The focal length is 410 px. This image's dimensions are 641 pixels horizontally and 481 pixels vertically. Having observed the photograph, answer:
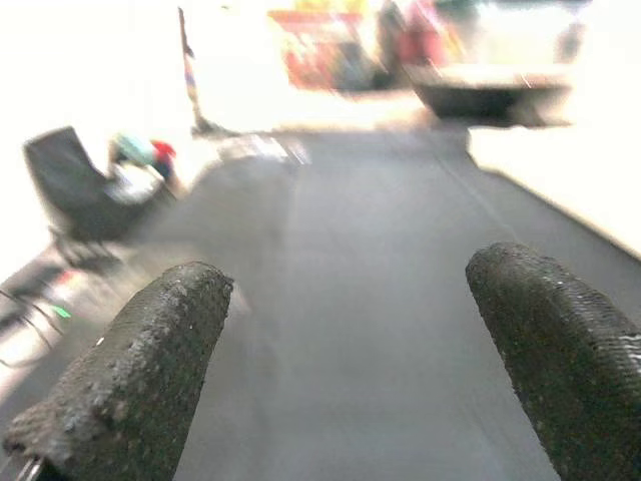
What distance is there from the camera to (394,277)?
35.6 centimetres

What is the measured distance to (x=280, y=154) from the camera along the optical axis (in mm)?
673

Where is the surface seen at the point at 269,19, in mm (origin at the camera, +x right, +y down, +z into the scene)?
(-178, -696, 1297)

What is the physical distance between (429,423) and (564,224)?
333 millimetres

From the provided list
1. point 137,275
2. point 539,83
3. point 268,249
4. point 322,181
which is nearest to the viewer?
point 137,275

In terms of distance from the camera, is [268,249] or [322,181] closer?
[268,249]

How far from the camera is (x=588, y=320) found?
0.211 feet

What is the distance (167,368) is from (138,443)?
1.2 centimetres

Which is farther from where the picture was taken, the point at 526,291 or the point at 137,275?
the point at 137,275

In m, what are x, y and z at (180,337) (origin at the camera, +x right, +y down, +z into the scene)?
(-0.026, 0.018, 0.074)

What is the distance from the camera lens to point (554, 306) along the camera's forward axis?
2.76 inches

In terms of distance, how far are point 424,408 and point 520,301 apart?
17.2 centimetres

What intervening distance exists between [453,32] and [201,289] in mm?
1178

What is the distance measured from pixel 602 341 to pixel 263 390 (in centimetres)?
20.9

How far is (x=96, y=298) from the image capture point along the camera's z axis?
0.286m

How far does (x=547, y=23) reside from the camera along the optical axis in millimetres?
925

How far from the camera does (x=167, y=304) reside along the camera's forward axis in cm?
7.4

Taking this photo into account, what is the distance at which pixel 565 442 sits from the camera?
0.226ft

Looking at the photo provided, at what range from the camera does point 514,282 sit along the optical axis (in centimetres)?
8.3

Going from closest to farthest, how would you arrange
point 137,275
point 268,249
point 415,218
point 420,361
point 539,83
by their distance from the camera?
point 420,361
point 137,275
point 268,249
point 415,218
point 539,83

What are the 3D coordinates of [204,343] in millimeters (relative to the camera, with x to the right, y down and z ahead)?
(-25, 22, 85)

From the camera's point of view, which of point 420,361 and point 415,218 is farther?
point 415,218

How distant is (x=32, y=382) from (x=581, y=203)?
1.807ft
